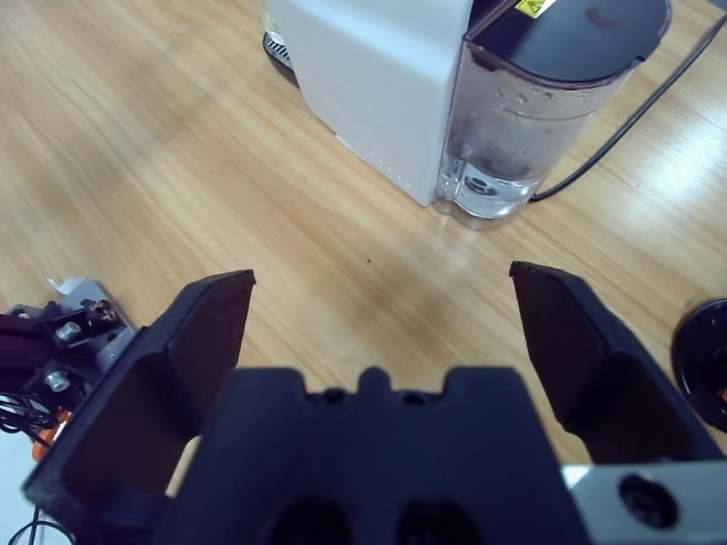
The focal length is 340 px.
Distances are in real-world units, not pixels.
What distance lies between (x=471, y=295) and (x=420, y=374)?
8.2 centimetres

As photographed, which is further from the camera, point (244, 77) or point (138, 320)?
point (244, 77)

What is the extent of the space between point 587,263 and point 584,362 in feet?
0.853

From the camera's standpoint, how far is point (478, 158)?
22.6cm

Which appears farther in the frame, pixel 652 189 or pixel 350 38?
pixel 652 189

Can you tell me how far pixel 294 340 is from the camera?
0.978 feet

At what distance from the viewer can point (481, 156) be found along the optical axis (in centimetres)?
22.2

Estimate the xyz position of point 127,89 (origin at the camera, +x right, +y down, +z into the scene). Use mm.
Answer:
(-287, -235, 389)

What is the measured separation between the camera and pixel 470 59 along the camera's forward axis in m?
0.164

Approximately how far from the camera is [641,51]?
149 mm

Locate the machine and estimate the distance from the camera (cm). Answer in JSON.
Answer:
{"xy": [375, 80], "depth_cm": 22.5}

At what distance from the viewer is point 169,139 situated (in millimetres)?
365

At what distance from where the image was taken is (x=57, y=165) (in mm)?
369

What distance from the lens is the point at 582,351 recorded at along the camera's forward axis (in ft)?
0.264

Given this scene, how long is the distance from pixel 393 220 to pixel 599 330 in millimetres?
257

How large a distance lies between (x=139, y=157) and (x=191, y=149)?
0.195 ft

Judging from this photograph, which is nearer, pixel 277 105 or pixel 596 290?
pixel 596 290

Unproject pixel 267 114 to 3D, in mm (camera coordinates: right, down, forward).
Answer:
(-113, -189, 363)
